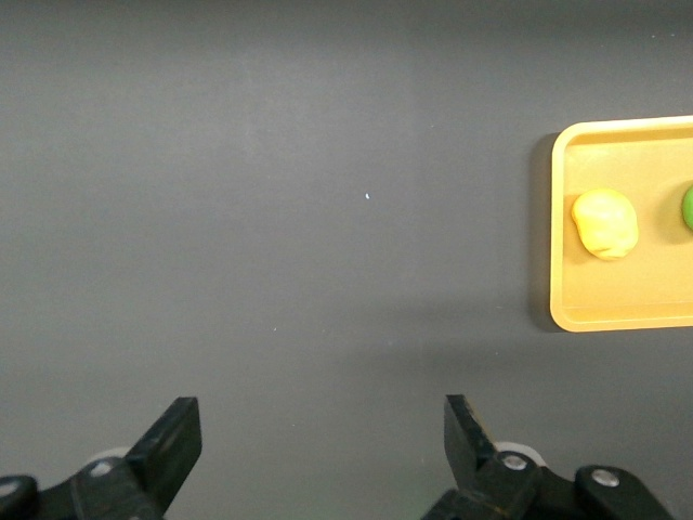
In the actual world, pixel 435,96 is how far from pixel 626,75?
9.4 inches.
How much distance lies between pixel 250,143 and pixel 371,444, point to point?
17.9 inches.
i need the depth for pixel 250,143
21.5 inches.
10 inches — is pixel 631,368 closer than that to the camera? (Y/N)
N.
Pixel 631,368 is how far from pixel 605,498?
23.9 inches.
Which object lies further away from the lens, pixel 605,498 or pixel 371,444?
Pixel 371,444.
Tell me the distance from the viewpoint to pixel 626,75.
20.6 inches.
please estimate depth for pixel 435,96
21.0 inches.
